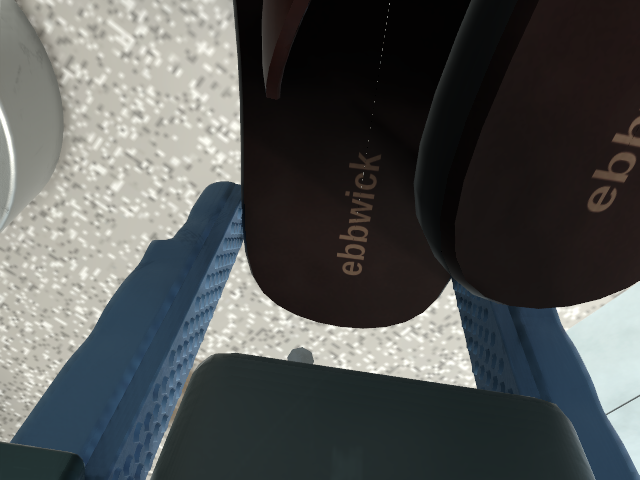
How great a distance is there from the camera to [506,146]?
0.080 metres

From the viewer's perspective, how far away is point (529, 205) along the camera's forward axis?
89 mm

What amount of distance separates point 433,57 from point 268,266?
6.9cm

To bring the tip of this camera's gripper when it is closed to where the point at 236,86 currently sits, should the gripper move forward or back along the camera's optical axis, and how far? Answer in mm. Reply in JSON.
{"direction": "forward", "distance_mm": 99}

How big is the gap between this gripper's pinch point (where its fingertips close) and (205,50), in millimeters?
132

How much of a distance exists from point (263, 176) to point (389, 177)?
1.20 inches

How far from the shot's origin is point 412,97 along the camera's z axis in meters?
0.134

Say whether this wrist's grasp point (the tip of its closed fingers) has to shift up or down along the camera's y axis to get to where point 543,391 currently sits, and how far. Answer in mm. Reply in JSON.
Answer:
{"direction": "down", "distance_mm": 28}

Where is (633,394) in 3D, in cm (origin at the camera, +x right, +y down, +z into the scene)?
(77.9, 38.4, 152.1)

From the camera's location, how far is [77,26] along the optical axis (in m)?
0.259

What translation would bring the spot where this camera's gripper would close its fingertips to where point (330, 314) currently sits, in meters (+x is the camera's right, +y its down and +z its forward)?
(-0.006, 0.024, 0.003)

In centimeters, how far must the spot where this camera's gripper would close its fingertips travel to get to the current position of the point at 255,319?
18.3

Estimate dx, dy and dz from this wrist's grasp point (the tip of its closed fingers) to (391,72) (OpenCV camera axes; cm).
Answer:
(0.7, -3.3, -3.7)

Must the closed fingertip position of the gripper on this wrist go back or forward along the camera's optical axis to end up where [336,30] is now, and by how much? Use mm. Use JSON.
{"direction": "back", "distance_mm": 41}

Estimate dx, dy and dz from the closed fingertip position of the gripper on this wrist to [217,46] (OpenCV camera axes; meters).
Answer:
(-0.052, -0.078, 0.090)

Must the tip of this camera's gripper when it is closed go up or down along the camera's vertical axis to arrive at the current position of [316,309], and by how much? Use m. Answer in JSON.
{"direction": "down", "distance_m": 0.023}

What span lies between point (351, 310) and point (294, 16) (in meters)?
0.089

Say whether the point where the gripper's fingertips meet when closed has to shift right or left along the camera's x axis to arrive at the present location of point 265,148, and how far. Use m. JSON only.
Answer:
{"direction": "left", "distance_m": 0.021}

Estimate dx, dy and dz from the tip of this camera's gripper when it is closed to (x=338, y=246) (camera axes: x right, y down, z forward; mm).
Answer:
(-4, 5, -10)

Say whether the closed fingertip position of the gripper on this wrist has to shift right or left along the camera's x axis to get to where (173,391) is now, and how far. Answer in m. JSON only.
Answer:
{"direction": "left", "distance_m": 0.034}
